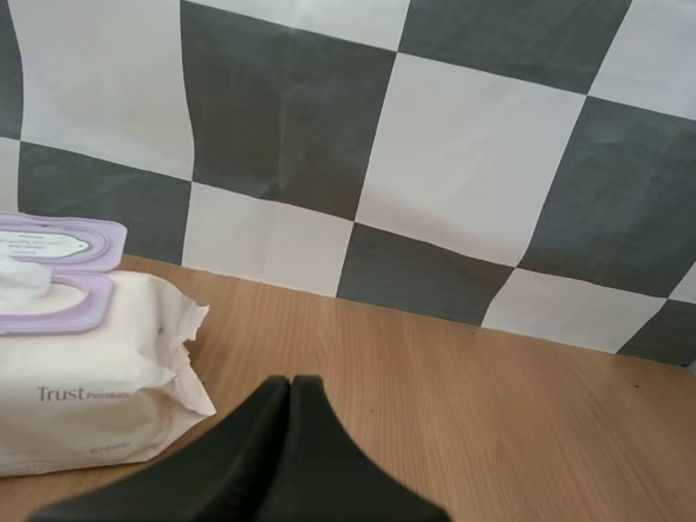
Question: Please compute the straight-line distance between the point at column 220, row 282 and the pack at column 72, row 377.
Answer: 227 mm

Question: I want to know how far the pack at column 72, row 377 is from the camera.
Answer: 213 mm

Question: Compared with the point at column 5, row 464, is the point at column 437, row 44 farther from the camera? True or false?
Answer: True

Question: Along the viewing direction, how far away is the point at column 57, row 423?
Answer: 209 mm

